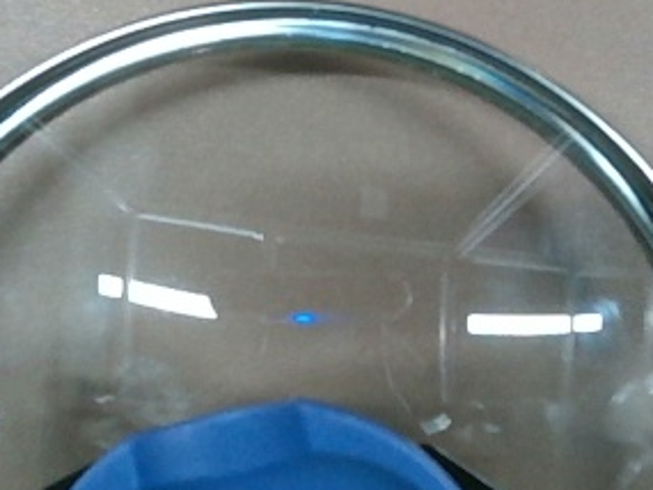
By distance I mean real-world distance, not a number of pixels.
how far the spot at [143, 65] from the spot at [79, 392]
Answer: about 7.1 centimetres
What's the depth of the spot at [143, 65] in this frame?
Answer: about 17.8 centimetres
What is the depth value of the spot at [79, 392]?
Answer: about 19.3 centimetres
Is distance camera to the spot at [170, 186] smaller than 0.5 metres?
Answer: yes
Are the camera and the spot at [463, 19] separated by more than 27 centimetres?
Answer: no
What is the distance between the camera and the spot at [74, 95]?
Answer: about 17.8 centimetres
